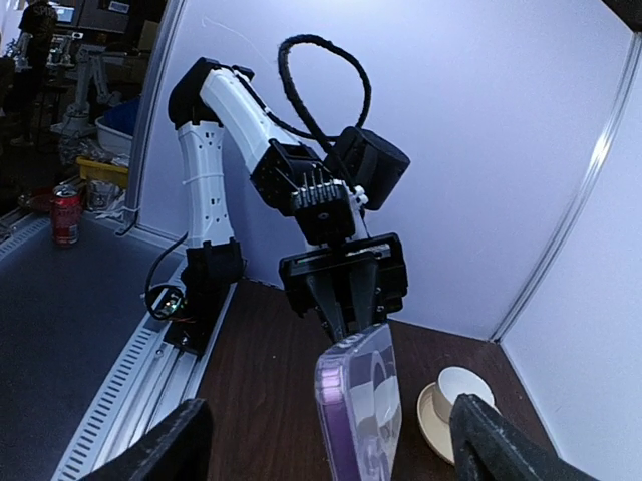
What's the depth to the spot at x=587, y=53 in inches?
Answer:
22.0 inches
distance from camera to the spot at x=321, y=287 in inches?
Answer:
9.6 inches
At what distance from the camera does the spot at x=328, y=101 appear in inches?
Answer:
24.4 inches
Give the depth of the spot at x=67, y=303 relative to the camera. [inches]
Answer:
17.7 inches
Depth-wise, the spot at x=426, y=340 or the spot at x=470, y=384: which comes first?
Answer:
the spot at x=470, y=384
